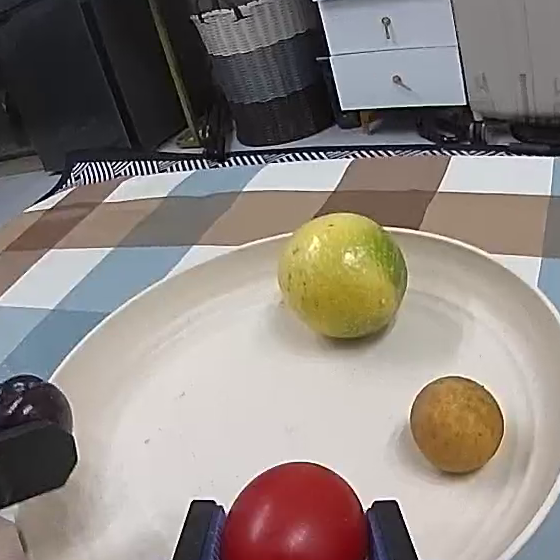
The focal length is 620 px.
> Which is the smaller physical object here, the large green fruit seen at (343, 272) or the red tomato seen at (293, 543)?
the red tomato
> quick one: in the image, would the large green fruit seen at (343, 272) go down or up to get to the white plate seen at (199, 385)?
down
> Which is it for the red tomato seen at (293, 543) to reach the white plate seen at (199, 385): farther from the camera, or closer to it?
farther
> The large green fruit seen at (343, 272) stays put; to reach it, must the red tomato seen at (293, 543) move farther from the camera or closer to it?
farther
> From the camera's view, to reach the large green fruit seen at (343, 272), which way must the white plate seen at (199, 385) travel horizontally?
right
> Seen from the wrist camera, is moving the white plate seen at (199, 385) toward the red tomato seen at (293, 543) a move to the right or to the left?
right
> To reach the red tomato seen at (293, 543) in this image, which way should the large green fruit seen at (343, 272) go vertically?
down
